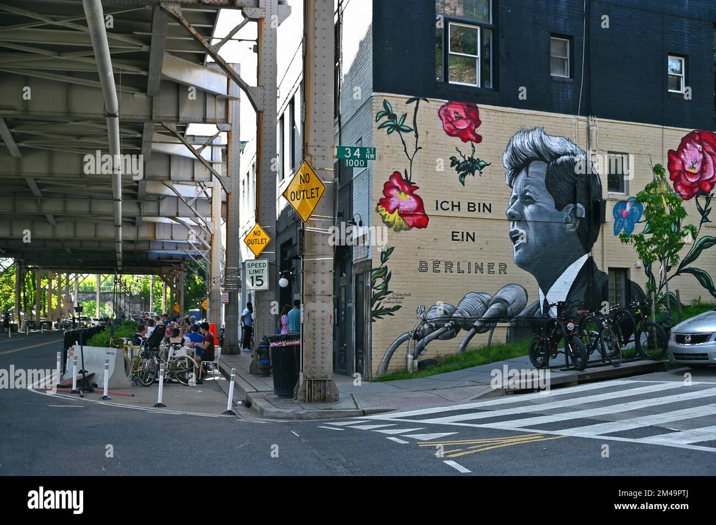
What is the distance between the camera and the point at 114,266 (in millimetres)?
77312

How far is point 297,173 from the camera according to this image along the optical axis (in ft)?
44.7

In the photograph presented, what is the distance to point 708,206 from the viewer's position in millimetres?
21859

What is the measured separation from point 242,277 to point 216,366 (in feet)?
71.7

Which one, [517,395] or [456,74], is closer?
[517,395]

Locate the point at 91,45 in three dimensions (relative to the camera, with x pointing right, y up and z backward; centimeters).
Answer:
(-748, 610, -2173)

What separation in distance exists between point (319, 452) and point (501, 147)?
1273 centimetres

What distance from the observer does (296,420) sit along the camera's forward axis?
12219 millimetres

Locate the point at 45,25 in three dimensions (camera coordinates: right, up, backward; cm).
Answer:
(-879, 668, -2181)

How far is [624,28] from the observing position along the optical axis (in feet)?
69.7

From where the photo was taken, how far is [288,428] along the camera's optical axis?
1110 cm

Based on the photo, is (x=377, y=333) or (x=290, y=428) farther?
(x=377, y=333)

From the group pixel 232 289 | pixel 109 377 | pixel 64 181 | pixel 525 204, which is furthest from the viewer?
pixel 64 181

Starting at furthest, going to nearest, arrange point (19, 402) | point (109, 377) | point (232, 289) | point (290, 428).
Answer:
point (232, 289) → point (109, 377) → point (19, 402) → point (290, 428)

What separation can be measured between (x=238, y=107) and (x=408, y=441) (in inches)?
855

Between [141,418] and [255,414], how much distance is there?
6.66 feet

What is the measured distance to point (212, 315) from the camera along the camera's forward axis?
3784cm

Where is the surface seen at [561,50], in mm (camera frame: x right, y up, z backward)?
(5498, 5736, -20906)

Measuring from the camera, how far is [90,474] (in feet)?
24.7

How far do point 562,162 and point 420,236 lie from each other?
4.70 metres

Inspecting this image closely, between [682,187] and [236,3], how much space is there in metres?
13.4

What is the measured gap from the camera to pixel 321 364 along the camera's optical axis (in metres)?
13.5
